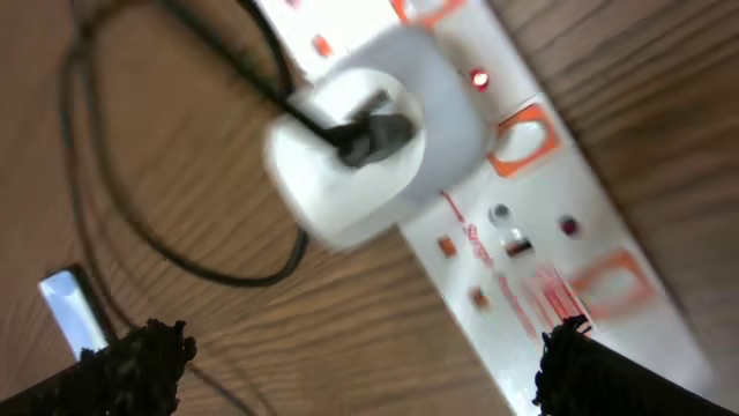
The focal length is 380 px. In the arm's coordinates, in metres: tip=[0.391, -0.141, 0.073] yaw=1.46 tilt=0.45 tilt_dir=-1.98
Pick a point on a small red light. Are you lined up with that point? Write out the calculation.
Small red light: pixel (478, 75)
Where the gripper would land: (426, 259)
Error right in the image ≈ 0.014 m
Error up in the image ≈ 0.066 m
Image right, in the arm's axes = (cos(yaw), sin(yaw)) = (cos(1.46), sin(1.46)) = (0.111, 0.994)
Image up, in the arm's axes = (-sin(yaw), cos(yaw)) = (-0.994, 0.111)
Move = error right × image right + error up × image up = 0.014 × (0.111, 0.994) + 0.066 × (-0.994, 0.111) = (-0.064, 0.021) m
Target = tip + move = (0.391, -0.141) + (-0.064, 0.021) = (0.327, -0.120) m
Length of the move = √((-0.064)² + 0.021²) = 0.067 m
Lined up (within 0.02 m)? 0.067 ≥ 0.02, so no
